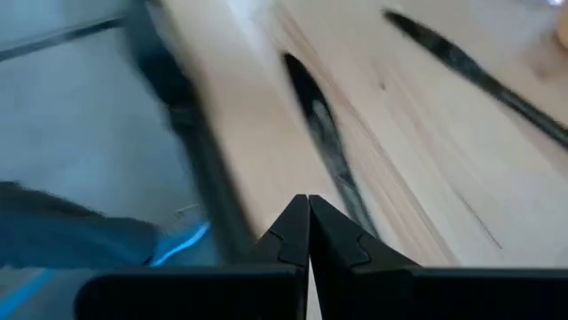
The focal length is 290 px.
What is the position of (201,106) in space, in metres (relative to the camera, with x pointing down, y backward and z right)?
(-0.040, -0.218, -0.062)

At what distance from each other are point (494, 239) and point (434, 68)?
0.442 feet

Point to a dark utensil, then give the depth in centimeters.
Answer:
(321, 133), 20.6 centimeters

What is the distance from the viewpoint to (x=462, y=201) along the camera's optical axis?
181 millimetres

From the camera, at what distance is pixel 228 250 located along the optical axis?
17.0 cm

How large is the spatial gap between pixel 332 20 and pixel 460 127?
0.462 feet

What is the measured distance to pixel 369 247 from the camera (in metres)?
0.066

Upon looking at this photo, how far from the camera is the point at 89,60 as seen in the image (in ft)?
3.519

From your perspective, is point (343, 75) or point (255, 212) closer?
point (255, 212)

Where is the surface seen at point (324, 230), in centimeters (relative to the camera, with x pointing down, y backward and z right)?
(1.9, -7.7, 1.1)

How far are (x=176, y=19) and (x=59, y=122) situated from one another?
96.1cm

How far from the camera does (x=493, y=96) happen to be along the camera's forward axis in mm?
217

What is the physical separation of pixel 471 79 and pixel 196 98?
0.213 m

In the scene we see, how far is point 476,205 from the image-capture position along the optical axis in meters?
0.179

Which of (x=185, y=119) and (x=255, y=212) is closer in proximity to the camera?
(x=255, y=212)

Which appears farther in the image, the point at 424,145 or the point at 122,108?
the point at 122,108

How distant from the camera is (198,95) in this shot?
21.8 cm

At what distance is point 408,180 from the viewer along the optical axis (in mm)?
188
